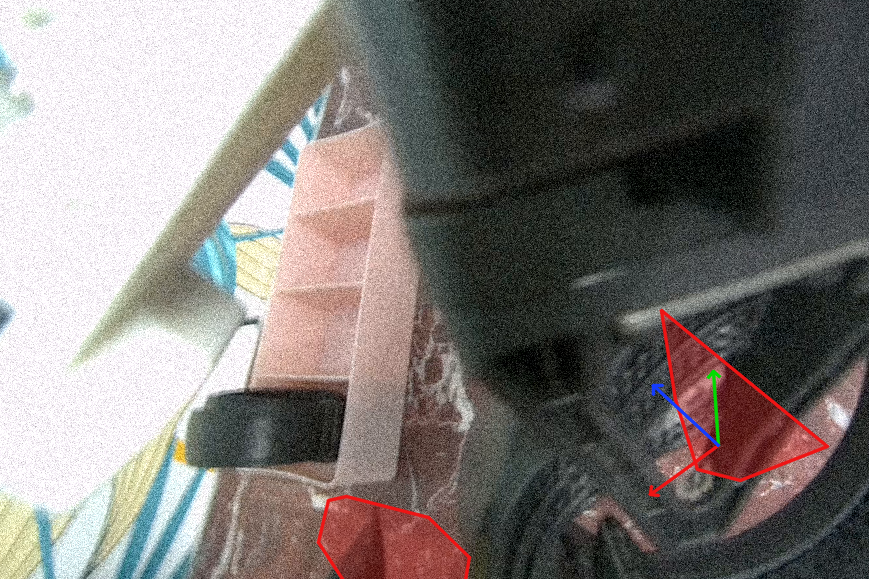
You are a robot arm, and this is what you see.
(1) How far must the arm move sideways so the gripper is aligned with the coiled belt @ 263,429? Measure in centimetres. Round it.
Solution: 15 centimetres to the left
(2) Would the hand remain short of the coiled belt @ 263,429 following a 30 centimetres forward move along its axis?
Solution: no
